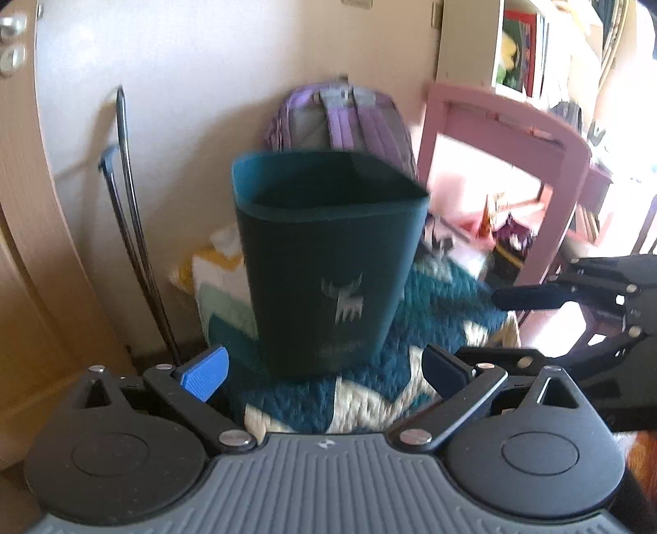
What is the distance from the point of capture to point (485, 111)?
0.63m

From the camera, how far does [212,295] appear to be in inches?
23.49

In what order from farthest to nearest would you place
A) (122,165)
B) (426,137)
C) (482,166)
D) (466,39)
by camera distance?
(482,166) > (426,137) > (466,39) > (122,165)

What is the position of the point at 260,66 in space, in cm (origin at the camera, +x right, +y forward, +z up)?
(-13.8, 54.1, 44.3)

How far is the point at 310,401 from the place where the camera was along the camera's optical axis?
1.412 ft

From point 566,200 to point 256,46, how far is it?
2.404ft

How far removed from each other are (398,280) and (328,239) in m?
0.13

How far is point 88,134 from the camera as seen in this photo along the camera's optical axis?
43.3 centimetres

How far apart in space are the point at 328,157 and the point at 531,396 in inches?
18.09

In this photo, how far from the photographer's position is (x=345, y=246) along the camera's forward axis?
305 millimetres

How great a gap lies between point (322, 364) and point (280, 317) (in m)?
0.12

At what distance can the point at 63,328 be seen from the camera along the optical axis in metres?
0.50

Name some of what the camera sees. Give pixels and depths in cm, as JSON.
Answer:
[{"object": "pink desk", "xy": [505, 123], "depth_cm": 59.0}, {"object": "purple backpack", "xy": [341, 119], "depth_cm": 58.8}, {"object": "metal stick", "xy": [135, 208], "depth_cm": 53.1}, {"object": "teal bin", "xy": [329, 255], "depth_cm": 30.6}]

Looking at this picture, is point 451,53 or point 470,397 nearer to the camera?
point 470,397

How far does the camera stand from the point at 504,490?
3.6 centimetres

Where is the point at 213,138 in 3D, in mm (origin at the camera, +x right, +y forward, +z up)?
(-242, 589, 292)

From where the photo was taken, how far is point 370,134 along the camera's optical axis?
0.62 m

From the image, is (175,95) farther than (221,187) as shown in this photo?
No
